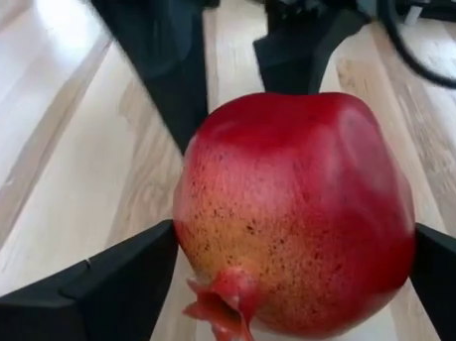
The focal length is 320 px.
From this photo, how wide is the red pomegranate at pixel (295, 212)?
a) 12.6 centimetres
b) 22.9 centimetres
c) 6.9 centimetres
c) 6.9 centimetres
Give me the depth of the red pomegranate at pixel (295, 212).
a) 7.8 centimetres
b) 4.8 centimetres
a) 7.8 centimetres
